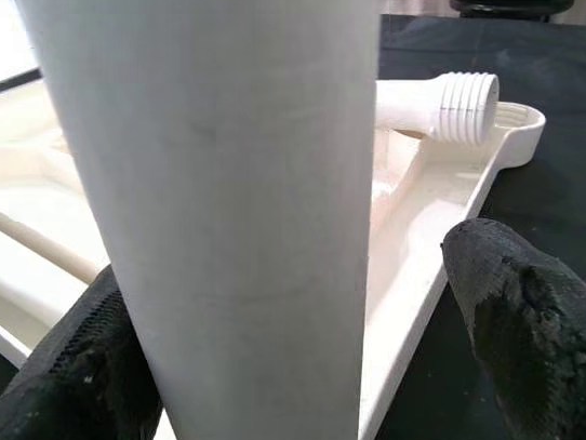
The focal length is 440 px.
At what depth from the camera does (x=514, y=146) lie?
318mm

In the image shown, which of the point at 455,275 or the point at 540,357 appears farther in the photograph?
the point at 455,275

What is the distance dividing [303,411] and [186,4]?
0.184ft

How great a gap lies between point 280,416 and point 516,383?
37mm

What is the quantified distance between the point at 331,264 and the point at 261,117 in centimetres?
2.2

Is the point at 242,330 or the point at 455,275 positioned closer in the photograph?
the point at 242,330

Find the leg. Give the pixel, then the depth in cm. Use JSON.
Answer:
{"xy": [230, 160], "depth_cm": 4.8}

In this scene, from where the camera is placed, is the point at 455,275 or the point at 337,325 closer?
the point at 337,325

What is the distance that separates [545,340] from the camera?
65mm

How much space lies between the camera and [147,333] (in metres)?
0.06

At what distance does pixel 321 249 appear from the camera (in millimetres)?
56

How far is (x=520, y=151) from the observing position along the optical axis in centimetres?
32.7

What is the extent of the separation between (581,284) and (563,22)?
107.3 centimetres

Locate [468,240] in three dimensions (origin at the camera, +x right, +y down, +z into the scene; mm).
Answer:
(35, 4, 90)

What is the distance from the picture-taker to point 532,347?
0.07m

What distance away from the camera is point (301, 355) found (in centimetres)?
6.1

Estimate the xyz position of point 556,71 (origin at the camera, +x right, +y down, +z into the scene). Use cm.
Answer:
(31.7, -17.8, 53.1)

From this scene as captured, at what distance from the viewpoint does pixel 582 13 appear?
88.2 centimetres
